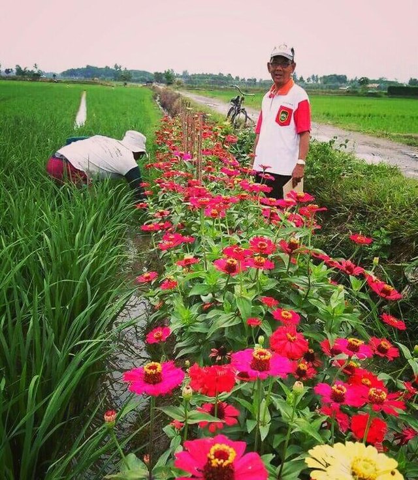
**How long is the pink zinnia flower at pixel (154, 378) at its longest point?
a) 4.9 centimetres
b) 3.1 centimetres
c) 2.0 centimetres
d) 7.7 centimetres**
d

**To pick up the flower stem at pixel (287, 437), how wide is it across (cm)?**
0.5 centimetres

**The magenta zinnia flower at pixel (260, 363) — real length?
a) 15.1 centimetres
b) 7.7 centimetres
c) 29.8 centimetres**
b

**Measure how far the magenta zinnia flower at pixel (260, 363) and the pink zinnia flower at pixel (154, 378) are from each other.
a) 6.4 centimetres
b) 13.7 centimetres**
b

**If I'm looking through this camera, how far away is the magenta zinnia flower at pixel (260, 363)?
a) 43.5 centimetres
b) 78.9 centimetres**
b

